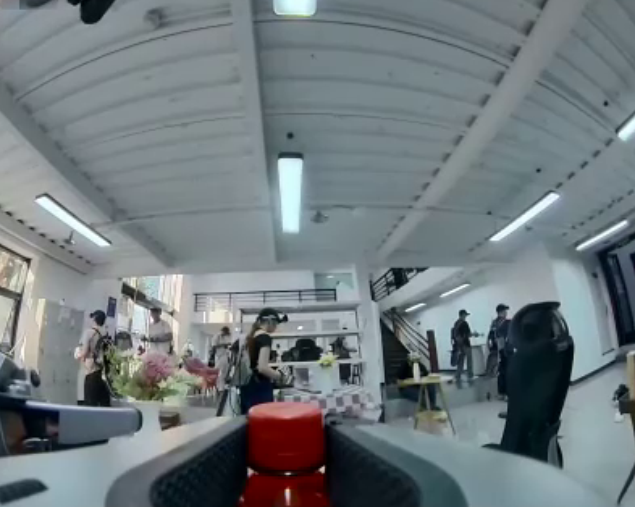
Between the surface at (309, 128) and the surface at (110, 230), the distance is 10 feet.
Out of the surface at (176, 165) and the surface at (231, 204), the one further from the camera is the surface at (231, 204).
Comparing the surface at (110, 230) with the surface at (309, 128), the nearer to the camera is the surface at (309, 128).
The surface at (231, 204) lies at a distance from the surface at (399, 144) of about 7 feet.
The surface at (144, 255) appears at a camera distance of 13 feet.
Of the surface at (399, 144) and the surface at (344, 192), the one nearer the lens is the surface at (399, 144).
